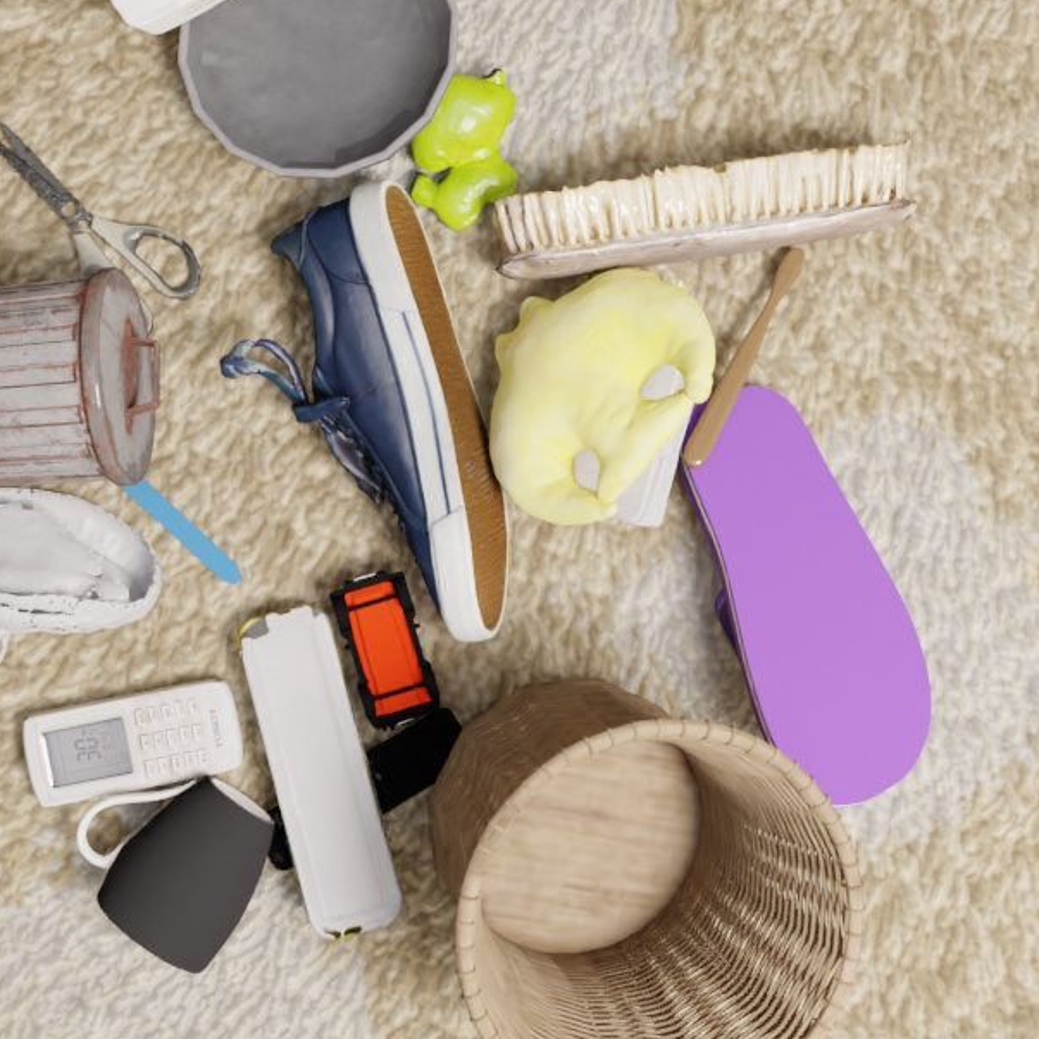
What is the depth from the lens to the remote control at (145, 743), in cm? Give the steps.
Edge pixels: (26, 765), (239, 721)
Real size across the view ≈ 14.1 cm
Apparent size = √((239 − 26)² + (765 − 721)²) = 217 px
Focal length ≈ 1580 px
Depth = focal length × real size ÷ apparent size = 1580 × 14.1 ÷ 217 = 102.7 cm
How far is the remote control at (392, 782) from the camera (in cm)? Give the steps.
Edge pixels: (270, 847), (461, 729)
Real size across the view ≈ 14.6 cm
Apparent size = √((461 − 270)² + (847 − 729)²) = 225 px
Depth = focal length × real size ÷ apparent size = 1580 × 14.6 ÷ 225 = 102.5 cm
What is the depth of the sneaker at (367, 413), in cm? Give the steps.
Edge pixels: (329, 202), (469, 643)
Real size across the view ≈ 29.1 cm
Apparent size = √((469 − 329)² + (643 − 202)²) = 463 px
Depth = focal length × real size ÷ apparent size = 1580 × 29.1 ÷ 463 = 99.3 cm
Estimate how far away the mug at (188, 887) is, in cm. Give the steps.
Edge pixels: (93, 807), (245, 912)
Real size across the view ≈ 11.6 cm
Apparent size = √((245 − 93)² + (912 − 807)²) = 185 px
Depth = focal length × real size ÷ apparent size = 1580 × 11.6 ÷ 185 = 99.1 cm
